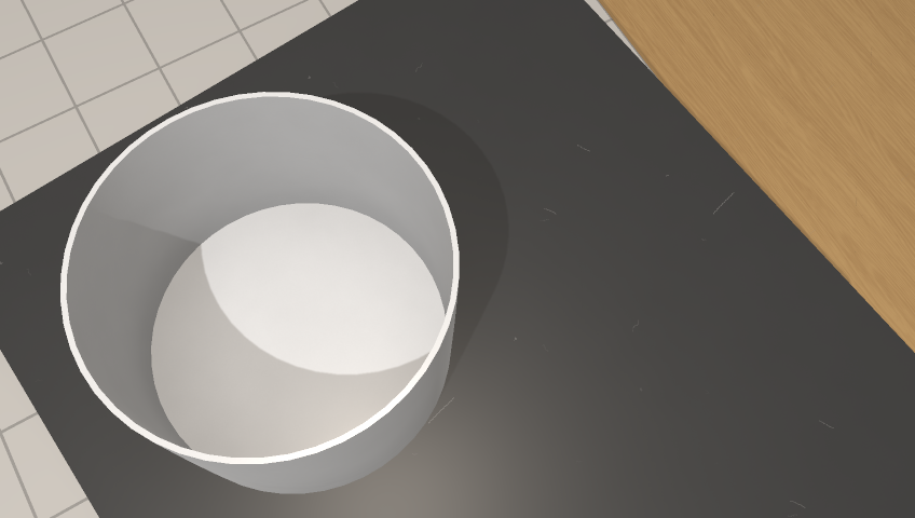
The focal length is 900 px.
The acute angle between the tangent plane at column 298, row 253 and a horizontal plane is 0 deg.
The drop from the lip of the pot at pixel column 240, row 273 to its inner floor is 10.7 centimetres.
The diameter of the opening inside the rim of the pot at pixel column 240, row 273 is 15.1 centimetres.
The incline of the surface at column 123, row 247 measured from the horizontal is 90 deg.
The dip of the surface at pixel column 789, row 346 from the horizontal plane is 0 deg.
